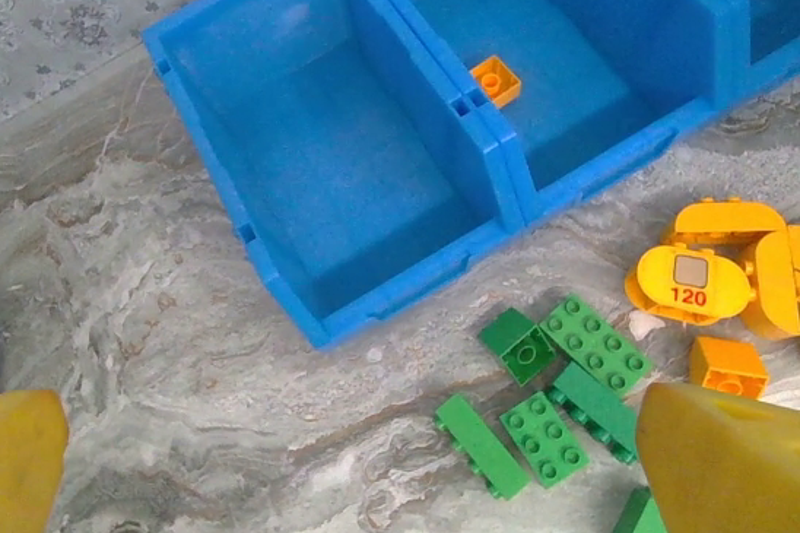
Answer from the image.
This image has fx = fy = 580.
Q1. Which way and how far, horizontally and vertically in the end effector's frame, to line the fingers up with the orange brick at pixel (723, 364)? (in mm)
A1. 223mm to the right / 158mm down

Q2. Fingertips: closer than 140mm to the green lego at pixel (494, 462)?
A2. no

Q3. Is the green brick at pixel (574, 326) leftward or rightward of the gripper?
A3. right

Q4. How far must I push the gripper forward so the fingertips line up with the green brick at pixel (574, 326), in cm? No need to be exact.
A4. 23cm

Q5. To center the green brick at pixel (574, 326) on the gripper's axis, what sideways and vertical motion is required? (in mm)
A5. 146mm to the right / 156mm down

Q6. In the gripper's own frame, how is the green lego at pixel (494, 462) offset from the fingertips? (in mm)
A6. 88mm to the right / 211mm down / 170mm forward

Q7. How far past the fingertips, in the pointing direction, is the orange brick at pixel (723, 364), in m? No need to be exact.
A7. 0.19m

